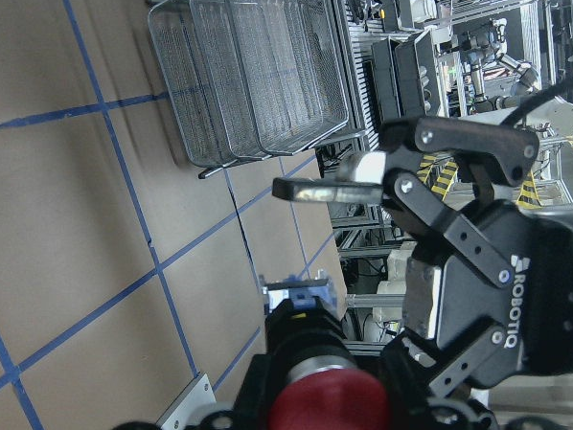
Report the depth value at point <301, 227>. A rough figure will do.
114 centimetres
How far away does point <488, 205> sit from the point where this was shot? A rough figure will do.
19 centimetres
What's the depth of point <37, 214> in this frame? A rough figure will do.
50 centimetres
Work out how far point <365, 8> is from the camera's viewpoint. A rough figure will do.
185 centimetres
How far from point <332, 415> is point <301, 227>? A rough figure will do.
102 centimetres
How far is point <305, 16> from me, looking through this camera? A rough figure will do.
88 centimetres
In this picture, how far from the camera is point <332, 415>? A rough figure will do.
11 centimetres
